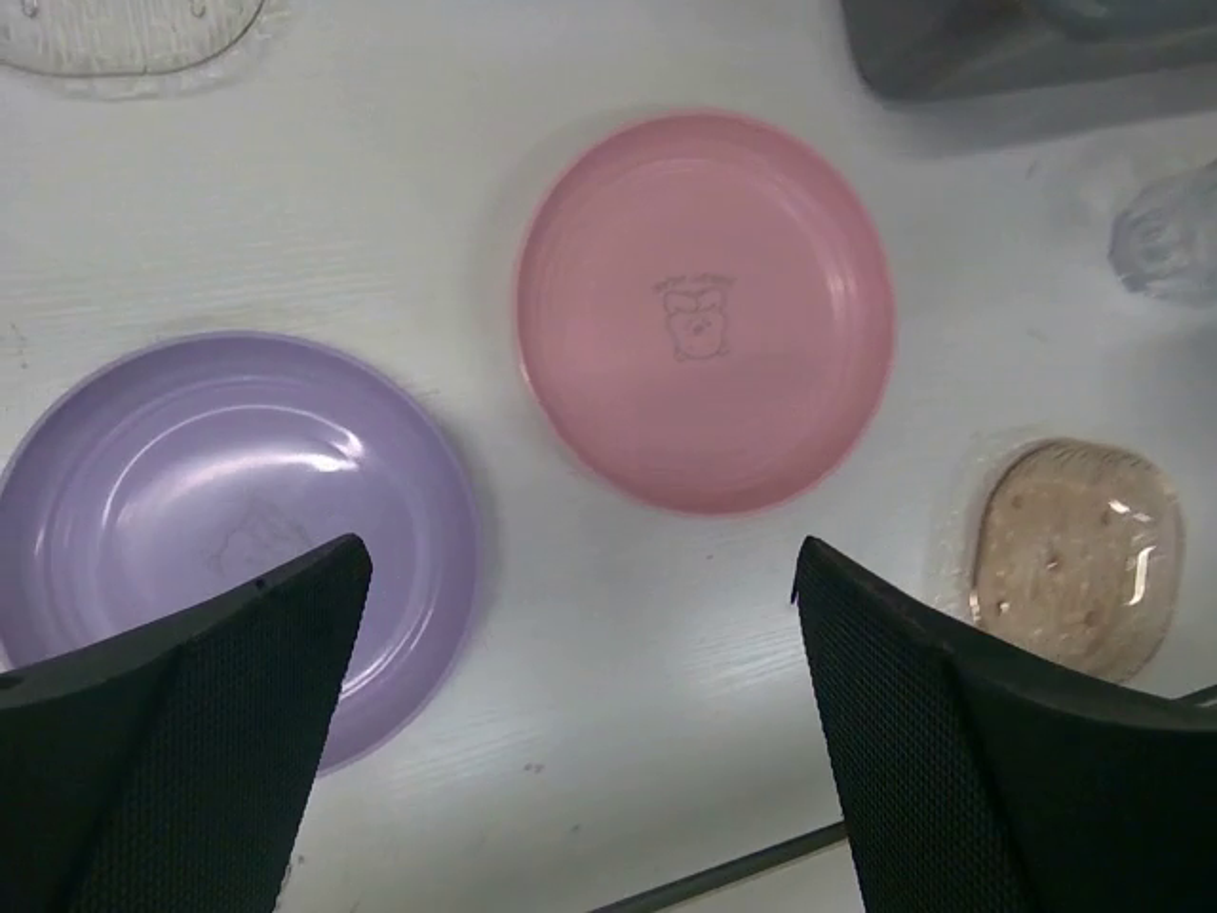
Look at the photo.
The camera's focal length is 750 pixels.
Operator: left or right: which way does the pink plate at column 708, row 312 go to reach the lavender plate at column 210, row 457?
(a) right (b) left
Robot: (b)
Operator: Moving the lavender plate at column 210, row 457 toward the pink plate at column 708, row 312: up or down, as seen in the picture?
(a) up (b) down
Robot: (a)
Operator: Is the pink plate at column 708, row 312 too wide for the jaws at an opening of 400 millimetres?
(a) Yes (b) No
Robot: (b)
